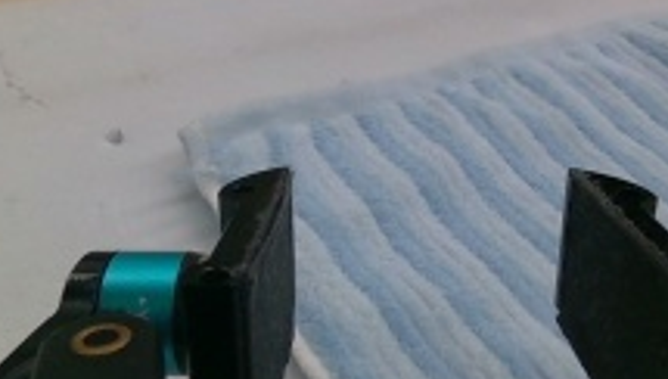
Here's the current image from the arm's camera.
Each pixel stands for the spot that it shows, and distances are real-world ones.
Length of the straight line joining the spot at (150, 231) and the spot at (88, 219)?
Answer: 2 centimetres
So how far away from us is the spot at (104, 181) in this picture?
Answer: 20 centimetres
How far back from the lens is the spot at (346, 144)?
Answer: 22 centimetres
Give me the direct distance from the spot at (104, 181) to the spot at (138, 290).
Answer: 13 centimetres
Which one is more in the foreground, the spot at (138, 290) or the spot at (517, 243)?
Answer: the spot at (138, 290)
